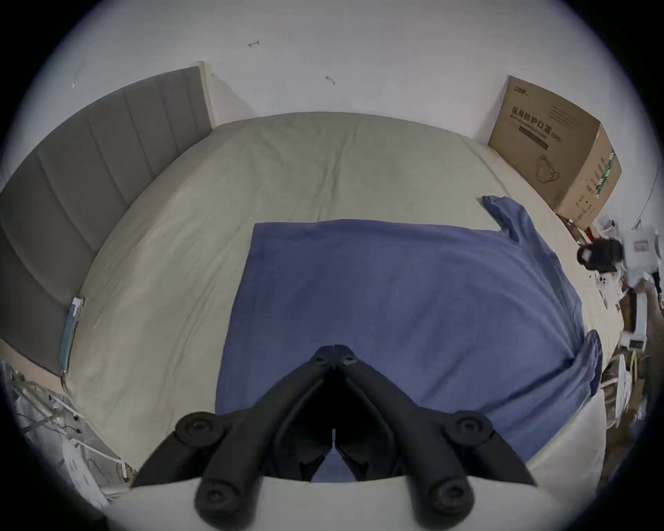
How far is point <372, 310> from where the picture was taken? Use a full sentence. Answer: The range from the camera to point <372, 310> is 20.2 cm.
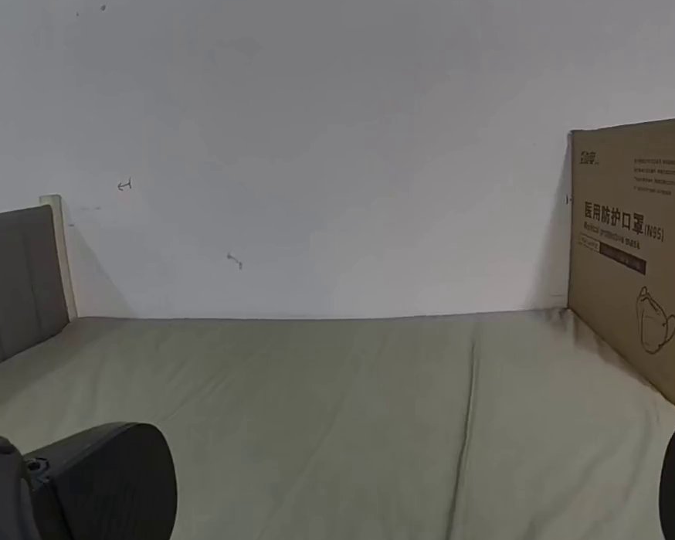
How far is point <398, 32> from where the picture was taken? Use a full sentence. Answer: The range from the camera to point <398, 32> is 100.4 cm.
